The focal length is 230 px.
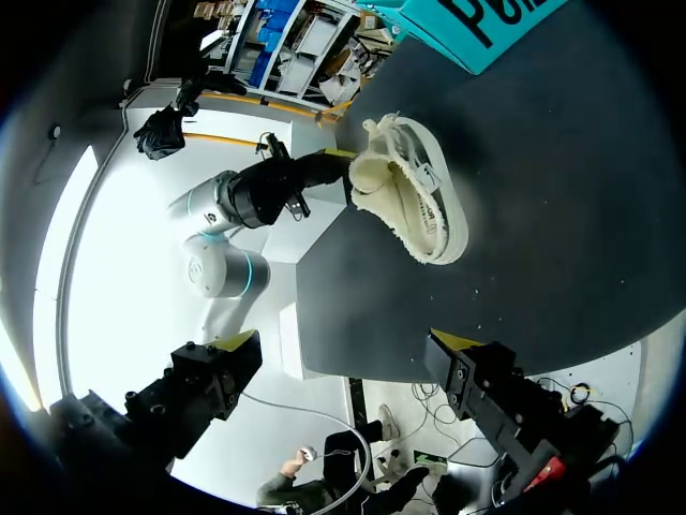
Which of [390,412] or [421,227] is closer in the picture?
[421,227]

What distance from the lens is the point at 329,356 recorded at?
0.54 meters

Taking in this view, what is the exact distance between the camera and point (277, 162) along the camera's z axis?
0.28 meters

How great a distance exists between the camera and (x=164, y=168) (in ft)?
4.36

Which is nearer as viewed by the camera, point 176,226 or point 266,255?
point 176,226

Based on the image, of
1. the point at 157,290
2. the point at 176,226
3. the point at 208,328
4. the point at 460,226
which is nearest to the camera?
the point at 460,226

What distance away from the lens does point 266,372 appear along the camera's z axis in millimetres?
1322

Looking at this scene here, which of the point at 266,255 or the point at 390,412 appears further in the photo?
the point at 390,412

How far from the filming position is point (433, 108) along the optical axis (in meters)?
0.29

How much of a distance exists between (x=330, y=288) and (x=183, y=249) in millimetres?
352

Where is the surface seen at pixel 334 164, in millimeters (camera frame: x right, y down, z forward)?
(-14, -121, 287)

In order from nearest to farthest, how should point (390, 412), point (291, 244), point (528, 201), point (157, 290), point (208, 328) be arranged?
point (528, 201)
point (208, 328)
point (291, 244)
point (157, 290)
point (390, 412)

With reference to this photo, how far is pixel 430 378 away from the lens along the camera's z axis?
26.7 centimetres

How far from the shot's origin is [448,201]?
0.25m

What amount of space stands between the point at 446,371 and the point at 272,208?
0.26m

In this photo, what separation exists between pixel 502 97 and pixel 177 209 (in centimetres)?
53.7

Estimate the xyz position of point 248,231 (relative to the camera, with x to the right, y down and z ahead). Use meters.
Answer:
(-0.725, -0.178, 1.578)

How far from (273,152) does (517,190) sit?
308 mm

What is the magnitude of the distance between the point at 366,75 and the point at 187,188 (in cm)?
171.1

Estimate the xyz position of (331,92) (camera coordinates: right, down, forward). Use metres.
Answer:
(-0.146, -1.755, 1.991)

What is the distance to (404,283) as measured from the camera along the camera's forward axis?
338mm

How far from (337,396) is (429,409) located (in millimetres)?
749

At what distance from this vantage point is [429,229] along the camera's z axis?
258 mm
